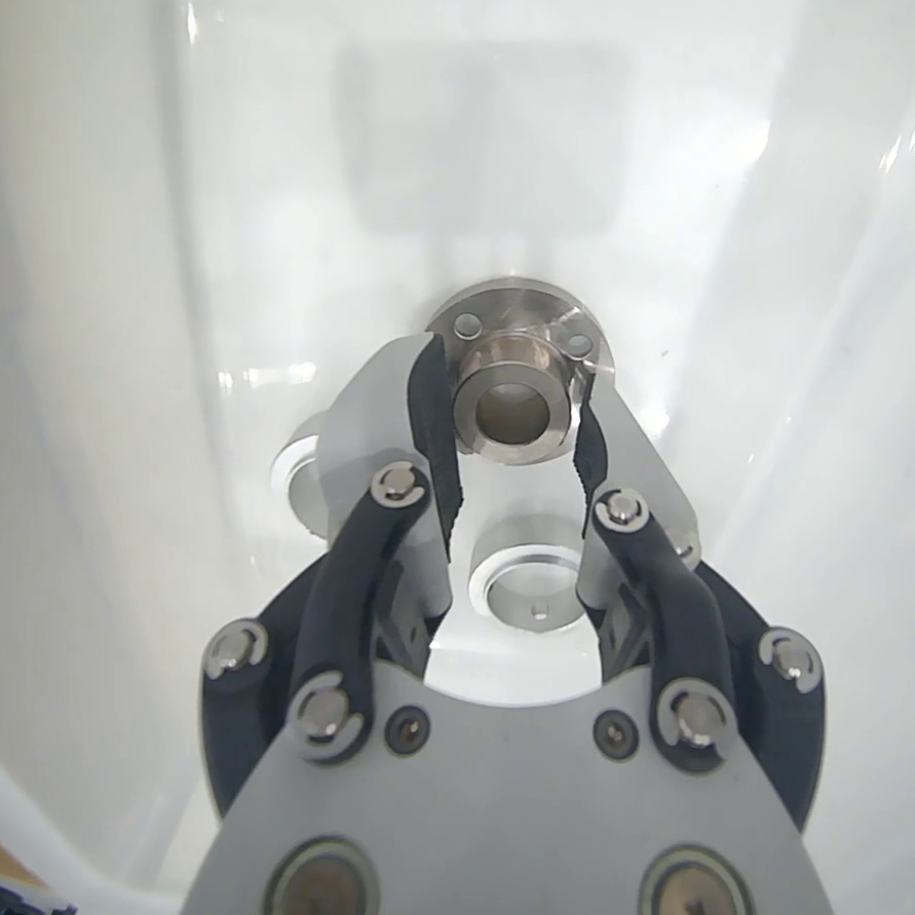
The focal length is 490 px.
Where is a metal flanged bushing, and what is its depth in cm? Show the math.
Position in the image: (524, 346)
Edge pixels: (503, 280), (549, 458)
Apparent span = √((549 - 503)² + (458 - 280)²) = 184 px
True span ≈ 4.9 cm
Depth = focal length × true span / apparent span = 490 × 4.9 / 184 = 13.0 cm
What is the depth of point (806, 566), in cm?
17.5
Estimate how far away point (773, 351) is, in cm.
13.8
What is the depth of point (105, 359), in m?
0.15
